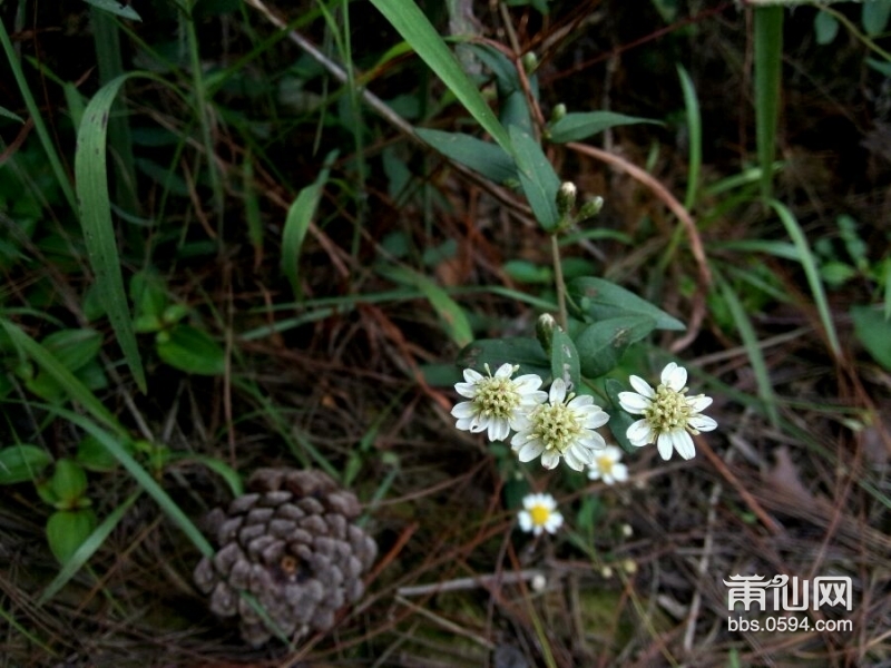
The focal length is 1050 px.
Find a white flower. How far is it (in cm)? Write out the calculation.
Location: (666, 413)
Opposite edges: (632, 376), (695, 453)
Span in the image = √((695 − 632)² + (453 − 376)²) = 99 px
True span ≈ 2.8 cm
Distance = focal length × true span / span in the image = 1050 × 2.8 / 99 = 29.7 cm
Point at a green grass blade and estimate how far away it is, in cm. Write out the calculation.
Location: (104, 222)
Opposite edges: (97, 92), (139, 389)
Span in the image = √((139 − 97)² + (389 − 92)²) = 300 px
True span ≈ 8.8 cm
Distance = focal length × true span / span in the image = 1050 × 8.8 / 300 = 30.8 cm
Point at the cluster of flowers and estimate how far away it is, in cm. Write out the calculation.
Location: (577, 424)
Opposite edges: (457, 426), (715, 424)
Span in the image = √((715 − 457)² + (426 − 424)²) = 258 px
True span ≈ 7.3 cm
Distance = focal length × true span / span in the image = 1050 × 7.3 / 258 = 29.7 cm
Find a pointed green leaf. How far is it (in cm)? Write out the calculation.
Location: (614, 303)
Opposite edges: (567, 288), (685, 327)
Span in the image = √((685 − 567)² + (327 − 288)²) = 124 px
True span ≈ 3.9 cm
Distance = focal length × true span / span in the image = 1050 × 3.9 / 124 = 33.0 cm
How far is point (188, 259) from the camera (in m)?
0.408
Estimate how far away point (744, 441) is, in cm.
45.7
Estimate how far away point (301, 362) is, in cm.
40.8
